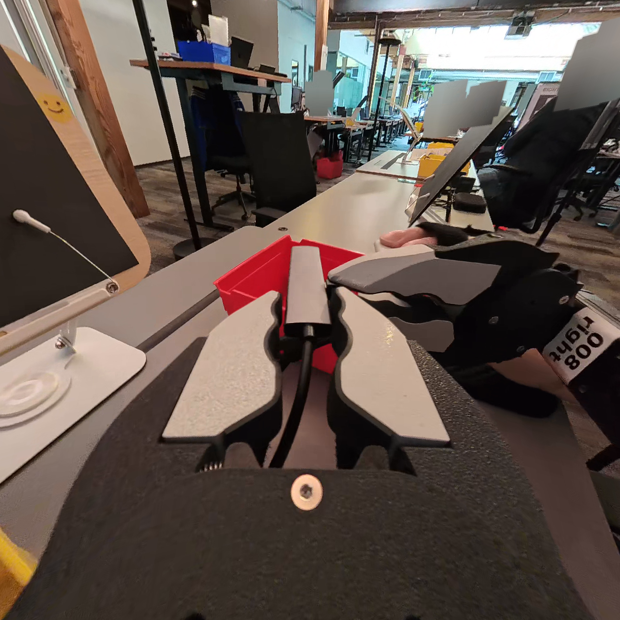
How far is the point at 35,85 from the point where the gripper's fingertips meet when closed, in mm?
348

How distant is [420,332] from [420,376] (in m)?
0.090

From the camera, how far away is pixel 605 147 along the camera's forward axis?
322.8 cm

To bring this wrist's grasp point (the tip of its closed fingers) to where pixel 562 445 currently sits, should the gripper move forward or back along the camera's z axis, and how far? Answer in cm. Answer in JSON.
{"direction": "forward", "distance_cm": 17.3}

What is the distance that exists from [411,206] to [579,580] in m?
0.797

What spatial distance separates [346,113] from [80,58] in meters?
4.318

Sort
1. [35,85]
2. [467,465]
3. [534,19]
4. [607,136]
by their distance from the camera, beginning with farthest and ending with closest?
[534,19] → [607,136] → [35,85] → [467,465]

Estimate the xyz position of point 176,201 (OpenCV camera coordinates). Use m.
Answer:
(-1.647, -1.343, 3.216)

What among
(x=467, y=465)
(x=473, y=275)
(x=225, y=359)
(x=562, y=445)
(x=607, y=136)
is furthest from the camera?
(x=607, y=136)

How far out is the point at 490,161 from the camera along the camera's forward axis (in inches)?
143.14

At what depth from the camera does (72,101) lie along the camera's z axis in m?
3.277

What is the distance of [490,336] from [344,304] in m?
0.118

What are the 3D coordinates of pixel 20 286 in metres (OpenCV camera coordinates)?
(-0.259, -0.021, 0.233)

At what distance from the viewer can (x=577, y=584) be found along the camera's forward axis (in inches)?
8.71

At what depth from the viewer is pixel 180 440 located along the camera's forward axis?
0.062m

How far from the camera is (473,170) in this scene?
70.90 inches

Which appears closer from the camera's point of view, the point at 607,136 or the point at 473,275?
the point at 473,275

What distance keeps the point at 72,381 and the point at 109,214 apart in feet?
0.736

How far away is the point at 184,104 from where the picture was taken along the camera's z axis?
2008 millimetres

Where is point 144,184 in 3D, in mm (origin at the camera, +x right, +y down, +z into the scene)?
(-2381, -1801, 3735)

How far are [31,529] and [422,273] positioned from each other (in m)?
0.384

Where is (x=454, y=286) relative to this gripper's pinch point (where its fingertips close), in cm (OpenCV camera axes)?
(8.2, -0.5, 0.2)

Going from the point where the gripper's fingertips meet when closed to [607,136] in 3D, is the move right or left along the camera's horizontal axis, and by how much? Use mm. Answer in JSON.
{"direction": "right", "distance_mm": 1453}

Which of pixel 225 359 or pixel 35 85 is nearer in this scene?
pixel 225 359

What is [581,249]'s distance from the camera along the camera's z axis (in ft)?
8.696

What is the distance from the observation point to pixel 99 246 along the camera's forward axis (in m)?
0.287

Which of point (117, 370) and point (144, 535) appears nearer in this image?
point (144, 535)
